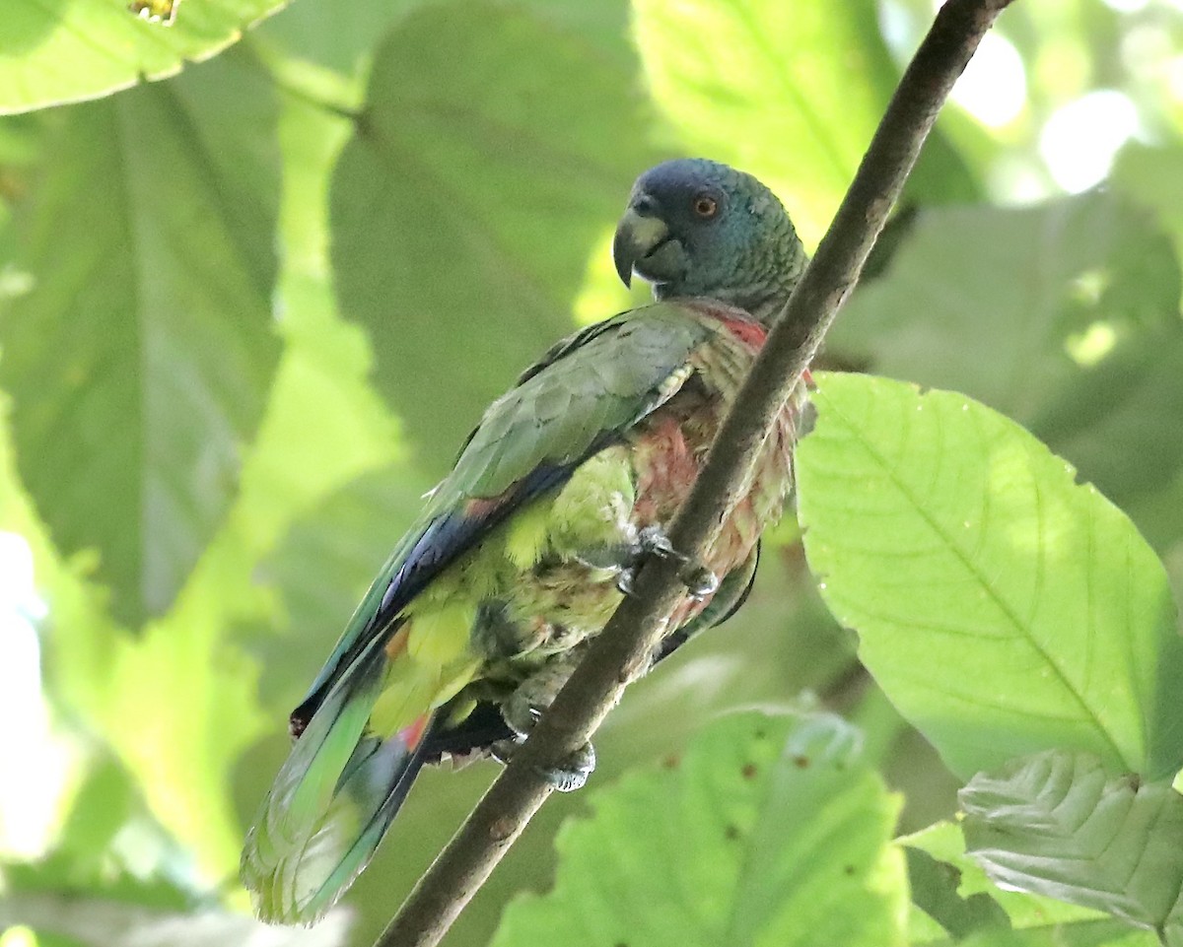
measured depth of the parrot (cm) ... 85
